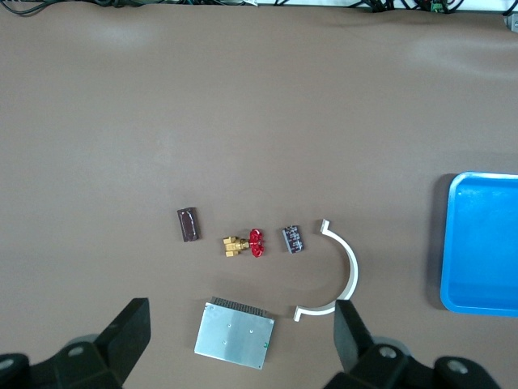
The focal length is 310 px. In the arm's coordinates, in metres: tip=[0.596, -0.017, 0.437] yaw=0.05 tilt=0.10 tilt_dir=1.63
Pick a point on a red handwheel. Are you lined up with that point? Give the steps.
Red handwheel: pixel (256, 235)
Going straight down, the gripper lands at: (257, 234)
Error right in the picture ≈ -0.001 m
Error up in the picture ≈ -0.002 m
Picture right, in the arm's axes = (cos(yaw), sin(yaw)) = (cos(0.05), sin(0.05)) = (0.999, 0.050)
Picture up, in the arm's axes = (-sin(yaw), cos(yaw)) = (-0.050, 0.999)
Move = error right × picture right + error up × picture up = -0.001 × (0.999, 0.050) + (-0.002) × (-0.050, 0.999) = (-0.001, -0.002) m
Target = tip + move = (0.596, -0.017) + (-0.001, -0.002) = (0.595, -0.019) m
Length of the move = √((-0.001)² + (-0.002)²) = 0.002 m
Lined up (within 0.02 m)? 0.002 < 0.02, so yes
